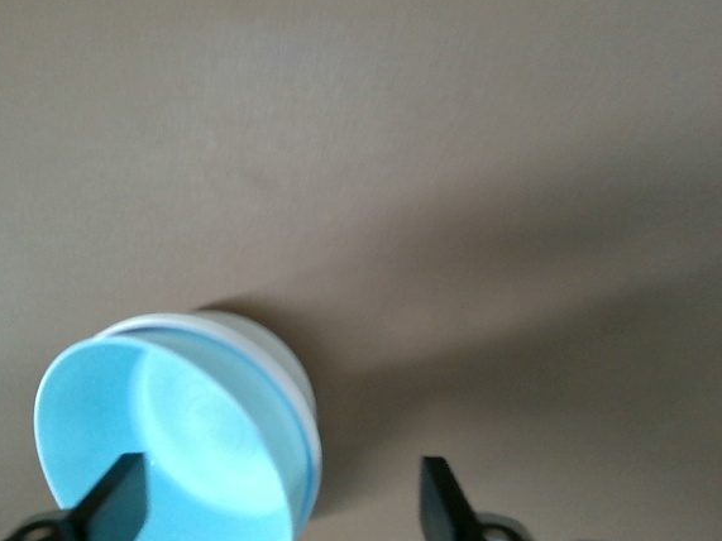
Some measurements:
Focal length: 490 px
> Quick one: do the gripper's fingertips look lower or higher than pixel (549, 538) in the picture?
higher
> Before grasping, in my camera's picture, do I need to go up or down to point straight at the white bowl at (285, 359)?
up
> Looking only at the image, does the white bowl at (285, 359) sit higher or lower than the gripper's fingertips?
higher
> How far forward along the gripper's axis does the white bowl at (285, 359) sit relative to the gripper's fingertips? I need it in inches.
2.5 inches
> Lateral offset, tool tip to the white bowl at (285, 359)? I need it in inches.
left 0.2 inches
